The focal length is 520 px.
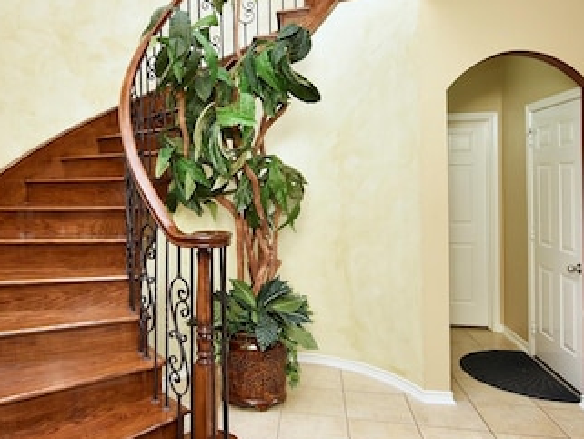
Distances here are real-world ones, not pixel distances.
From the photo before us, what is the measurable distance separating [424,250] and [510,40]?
1337 mm

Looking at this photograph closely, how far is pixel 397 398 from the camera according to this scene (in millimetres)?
3543

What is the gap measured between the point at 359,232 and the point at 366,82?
103 cm

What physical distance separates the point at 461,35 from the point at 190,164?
5.93 ft

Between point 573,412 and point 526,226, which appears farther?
point 526,226

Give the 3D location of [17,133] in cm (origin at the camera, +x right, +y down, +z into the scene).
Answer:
(-195, -61, 341)

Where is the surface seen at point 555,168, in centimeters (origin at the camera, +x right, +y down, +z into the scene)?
(175, -37, 398)

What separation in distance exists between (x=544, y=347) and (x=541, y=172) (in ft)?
4.17

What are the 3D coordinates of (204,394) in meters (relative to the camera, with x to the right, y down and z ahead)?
(-0.38, 0.74, 2.24)

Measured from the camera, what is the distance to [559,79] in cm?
381

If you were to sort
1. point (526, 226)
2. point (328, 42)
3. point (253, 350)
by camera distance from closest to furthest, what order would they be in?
point (253, 350), point (328, 42), point (526, 226)

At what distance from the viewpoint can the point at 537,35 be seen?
3.34 meters

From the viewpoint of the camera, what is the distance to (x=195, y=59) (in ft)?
9.64

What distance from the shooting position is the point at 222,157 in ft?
10.1

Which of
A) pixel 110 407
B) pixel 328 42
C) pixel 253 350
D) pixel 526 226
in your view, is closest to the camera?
pixel 110 407

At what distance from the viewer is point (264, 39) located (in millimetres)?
3275

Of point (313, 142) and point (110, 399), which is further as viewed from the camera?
point (313, 142)

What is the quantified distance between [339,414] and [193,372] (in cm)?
129

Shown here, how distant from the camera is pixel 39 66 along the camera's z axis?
3523 mm

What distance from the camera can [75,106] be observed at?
3.84 meters

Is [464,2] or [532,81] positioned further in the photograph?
[532,81]

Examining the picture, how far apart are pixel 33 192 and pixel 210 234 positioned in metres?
1.82

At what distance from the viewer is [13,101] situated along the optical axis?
132 inches
